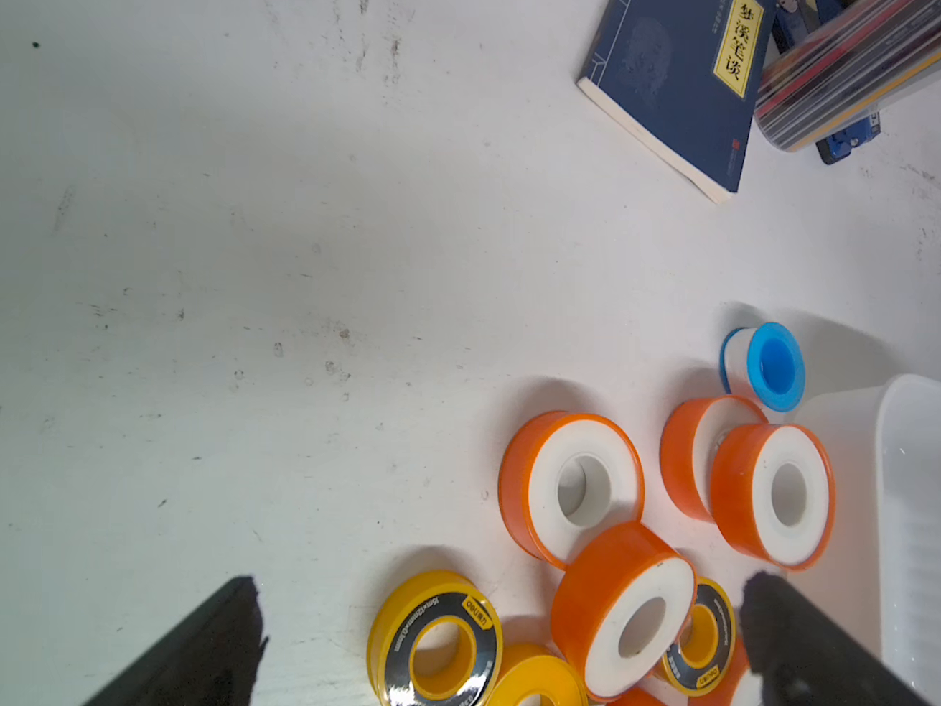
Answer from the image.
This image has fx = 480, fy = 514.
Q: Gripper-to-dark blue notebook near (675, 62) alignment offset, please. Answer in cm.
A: right by 10.8 centimetres / up by 9.0 centimetres
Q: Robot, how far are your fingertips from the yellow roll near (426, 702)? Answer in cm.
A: about 13.9 centimetres
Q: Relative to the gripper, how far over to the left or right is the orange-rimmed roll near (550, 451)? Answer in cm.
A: right by 1.6 centimetres
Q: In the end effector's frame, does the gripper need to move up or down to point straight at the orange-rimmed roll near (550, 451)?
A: down
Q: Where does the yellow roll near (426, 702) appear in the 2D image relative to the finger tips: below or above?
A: below
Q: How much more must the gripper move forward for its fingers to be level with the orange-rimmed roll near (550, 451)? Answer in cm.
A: about 11.8 centimetres
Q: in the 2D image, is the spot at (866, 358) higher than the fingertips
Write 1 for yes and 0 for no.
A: 1
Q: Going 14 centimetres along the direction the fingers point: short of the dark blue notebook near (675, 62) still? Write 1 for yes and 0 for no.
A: 1
